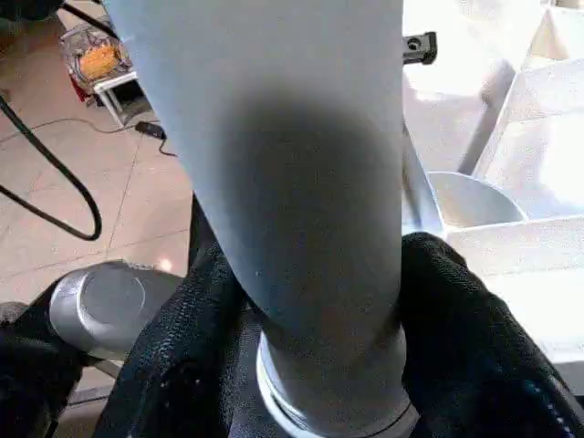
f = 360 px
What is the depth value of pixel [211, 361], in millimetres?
Roughly 65mm from the viewpoint.
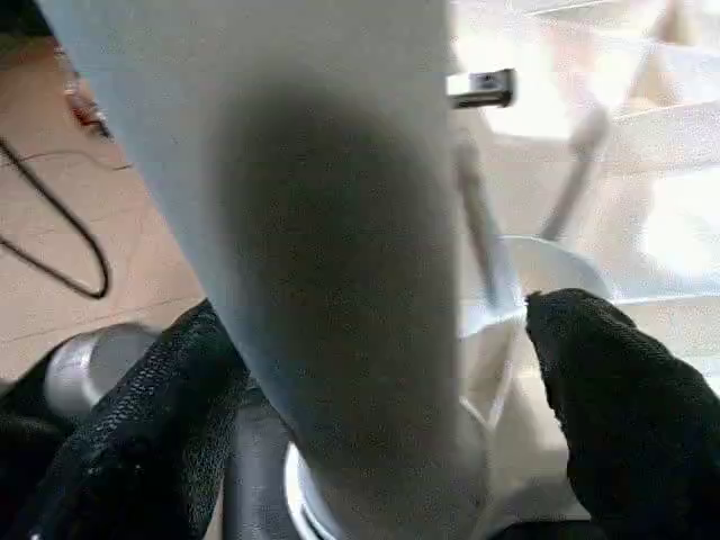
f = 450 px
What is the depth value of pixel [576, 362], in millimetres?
Roughly 78mm from the viewpoint.
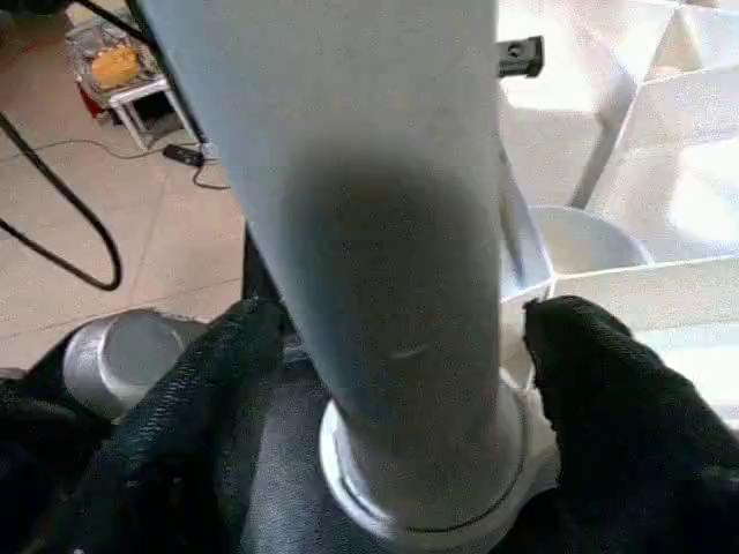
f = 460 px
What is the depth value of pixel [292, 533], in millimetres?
Roughly 169mm from the viewpoint.
